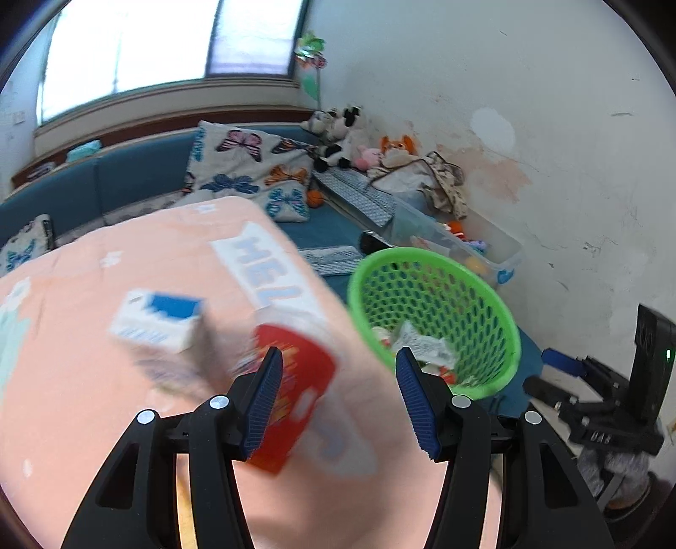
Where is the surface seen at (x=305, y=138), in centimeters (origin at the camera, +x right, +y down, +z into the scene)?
(-16.2, -76.3, 117.6)

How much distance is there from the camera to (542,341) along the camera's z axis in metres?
0.730

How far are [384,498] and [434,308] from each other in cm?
37.5

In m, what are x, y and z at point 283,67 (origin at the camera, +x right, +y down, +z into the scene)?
(-0.407, -1.682, 1.433)

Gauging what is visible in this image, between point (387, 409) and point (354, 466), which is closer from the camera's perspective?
point (354, 466)

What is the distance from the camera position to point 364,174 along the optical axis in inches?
42.94

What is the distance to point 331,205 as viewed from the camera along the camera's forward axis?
123.6 centimetres

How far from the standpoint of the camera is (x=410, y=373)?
9.9 centimetres

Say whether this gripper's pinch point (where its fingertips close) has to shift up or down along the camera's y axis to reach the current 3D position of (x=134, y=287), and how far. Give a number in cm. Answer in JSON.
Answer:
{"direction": "up", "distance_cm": 3.4}

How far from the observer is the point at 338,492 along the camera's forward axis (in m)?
0.163

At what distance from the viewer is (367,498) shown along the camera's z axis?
161 mm

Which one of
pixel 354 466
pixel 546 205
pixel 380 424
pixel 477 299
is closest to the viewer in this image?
pixel 354 466

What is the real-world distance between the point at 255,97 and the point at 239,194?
108.3cm

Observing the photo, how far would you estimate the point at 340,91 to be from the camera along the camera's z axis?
1189 millimetres

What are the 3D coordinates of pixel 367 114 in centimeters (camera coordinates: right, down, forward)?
(15.8, -89.5, 112.6)

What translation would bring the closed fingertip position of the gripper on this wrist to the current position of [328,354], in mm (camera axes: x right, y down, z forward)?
(-6, 16, 65)

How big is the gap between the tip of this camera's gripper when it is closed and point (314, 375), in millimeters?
60

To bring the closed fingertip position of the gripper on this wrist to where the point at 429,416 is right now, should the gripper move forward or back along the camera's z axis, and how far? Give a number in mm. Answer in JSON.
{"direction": "back", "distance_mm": 56}

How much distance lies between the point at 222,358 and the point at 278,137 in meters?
1.124

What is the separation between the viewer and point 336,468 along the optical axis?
7.04 inches

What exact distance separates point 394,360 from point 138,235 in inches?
17.80

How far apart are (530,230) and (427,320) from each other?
0.590 m

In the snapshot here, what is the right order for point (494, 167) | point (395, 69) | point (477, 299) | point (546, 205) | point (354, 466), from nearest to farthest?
point (354, 466)
point (477, 299)
point (546, 205)
point (494, 167)
point (395, 69)

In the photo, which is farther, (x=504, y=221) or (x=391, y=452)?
(x=504, y=221)

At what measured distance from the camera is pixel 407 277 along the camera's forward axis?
0.450 metres

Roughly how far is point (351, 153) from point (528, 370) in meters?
1.160
